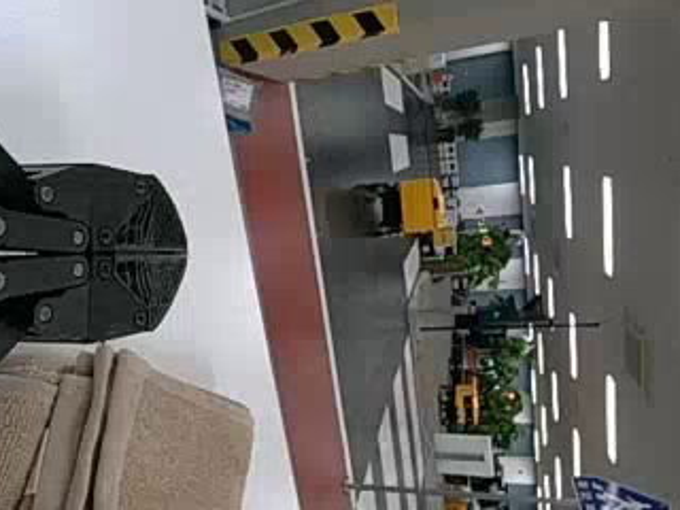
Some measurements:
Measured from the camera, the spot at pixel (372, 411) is 4.442 meters away.
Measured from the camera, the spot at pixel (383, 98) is 6.382 meters away.
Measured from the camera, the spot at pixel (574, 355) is 8.213 meters away.
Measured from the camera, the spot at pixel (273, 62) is 2.278 meters away.
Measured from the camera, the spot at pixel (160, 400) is 0.273 meters away.
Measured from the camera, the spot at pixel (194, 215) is 0.392 meters away.
